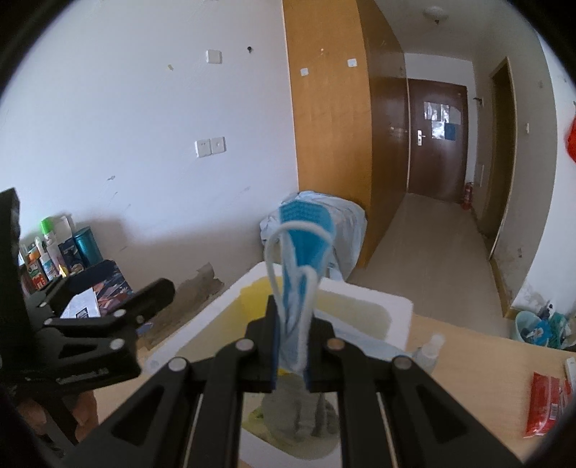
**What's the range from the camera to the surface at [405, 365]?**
Estimated at 0.062m.

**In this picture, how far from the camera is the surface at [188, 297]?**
1.081m from the camera.

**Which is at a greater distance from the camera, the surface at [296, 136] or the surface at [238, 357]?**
That's the surface at [296, 136].

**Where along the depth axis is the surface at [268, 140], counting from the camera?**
1.286m or so.

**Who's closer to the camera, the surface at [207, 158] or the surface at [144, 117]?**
The surface at [144, 117] is in front.

